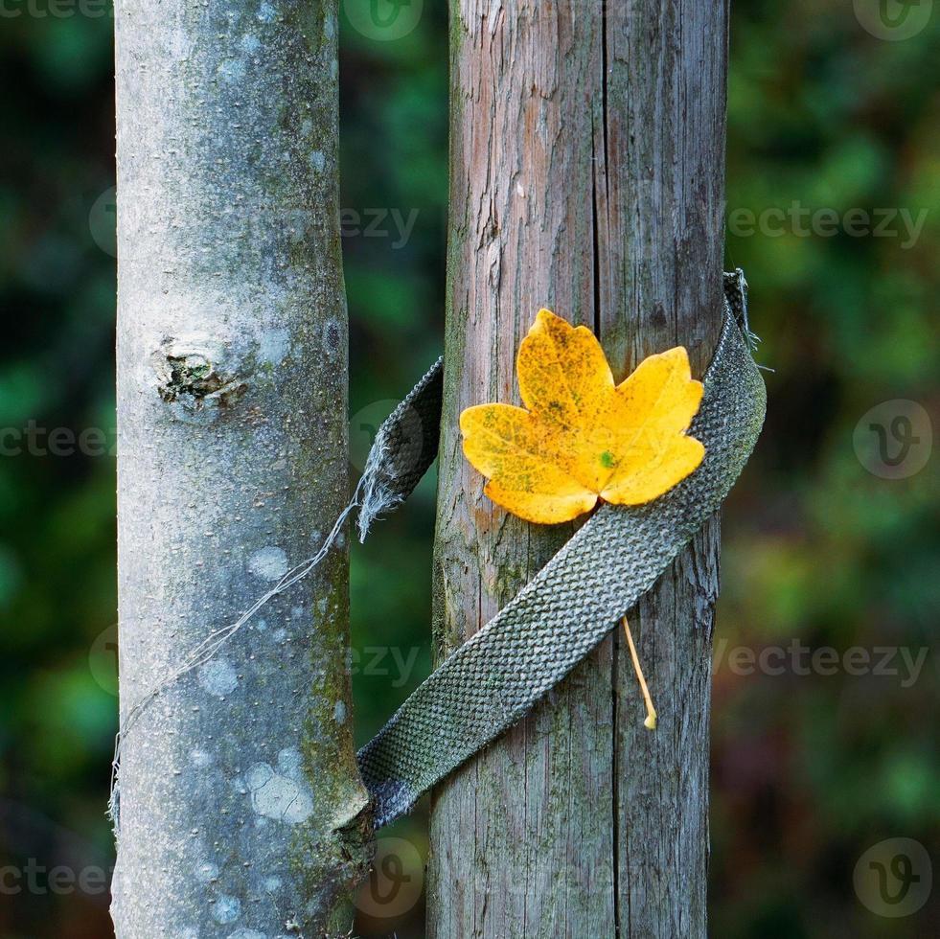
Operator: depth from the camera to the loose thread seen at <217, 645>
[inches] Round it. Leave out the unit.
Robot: 18
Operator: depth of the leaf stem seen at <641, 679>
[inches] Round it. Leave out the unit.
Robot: 18
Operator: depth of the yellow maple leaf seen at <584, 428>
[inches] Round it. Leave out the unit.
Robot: 18
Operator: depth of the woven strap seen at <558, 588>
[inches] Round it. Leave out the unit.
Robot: 18
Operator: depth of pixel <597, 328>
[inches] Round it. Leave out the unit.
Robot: 18
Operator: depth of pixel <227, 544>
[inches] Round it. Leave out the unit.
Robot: 18
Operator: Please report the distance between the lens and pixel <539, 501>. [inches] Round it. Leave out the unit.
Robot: 18
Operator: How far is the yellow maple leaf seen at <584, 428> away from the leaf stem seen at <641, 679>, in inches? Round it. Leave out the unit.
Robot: 3
